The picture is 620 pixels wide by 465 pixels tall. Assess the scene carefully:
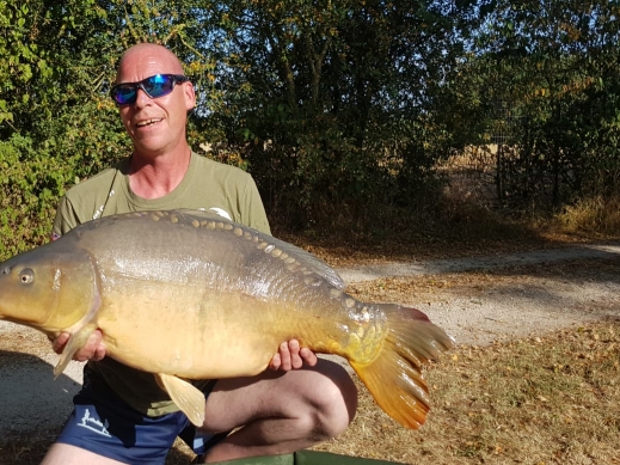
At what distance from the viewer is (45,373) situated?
5355 mm

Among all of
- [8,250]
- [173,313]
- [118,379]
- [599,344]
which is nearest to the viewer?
[173,313]

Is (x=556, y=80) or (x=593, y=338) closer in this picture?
(x=593, y=338)

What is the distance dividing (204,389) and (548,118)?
479 inches

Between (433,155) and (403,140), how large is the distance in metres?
0.66

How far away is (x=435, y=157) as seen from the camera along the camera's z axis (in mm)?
13382

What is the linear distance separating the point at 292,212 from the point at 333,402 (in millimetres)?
9644

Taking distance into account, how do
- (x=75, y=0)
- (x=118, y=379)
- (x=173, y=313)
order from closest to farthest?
(x=173, y=313) → (x=118, y=379) → (x=75, y=0)

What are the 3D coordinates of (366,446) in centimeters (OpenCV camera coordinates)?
(31, 119, 420)

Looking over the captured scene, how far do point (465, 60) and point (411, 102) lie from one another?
116 centimetres

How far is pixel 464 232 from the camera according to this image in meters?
12.8

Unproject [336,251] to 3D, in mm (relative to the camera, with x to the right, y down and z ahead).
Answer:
(386, 286, 11220)

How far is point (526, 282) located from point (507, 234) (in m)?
4.09

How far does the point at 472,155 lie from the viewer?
46.0ft

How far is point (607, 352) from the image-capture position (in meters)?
5.90

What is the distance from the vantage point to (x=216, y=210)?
316 cm

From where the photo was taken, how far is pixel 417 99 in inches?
514

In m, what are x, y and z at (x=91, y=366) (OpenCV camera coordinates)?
(-0.96, 0.59, 3.20)

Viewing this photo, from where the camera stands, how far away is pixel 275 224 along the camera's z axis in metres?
12.6

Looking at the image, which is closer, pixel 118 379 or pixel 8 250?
pixel 118 379

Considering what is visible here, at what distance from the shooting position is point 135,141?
9.99 feet

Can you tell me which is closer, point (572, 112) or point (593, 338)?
point (593, 338)

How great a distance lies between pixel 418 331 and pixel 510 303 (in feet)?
17.6
